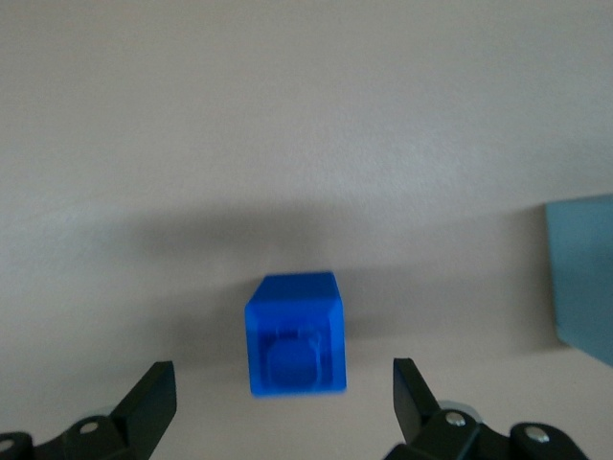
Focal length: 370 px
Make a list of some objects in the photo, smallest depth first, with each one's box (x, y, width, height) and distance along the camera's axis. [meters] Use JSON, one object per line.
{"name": "blue plastic cube", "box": [245, 272, 102, 125], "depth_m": 0.169}
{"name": "blue plastic cube", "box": [546, 196, 67, 169], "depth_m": 0.202}

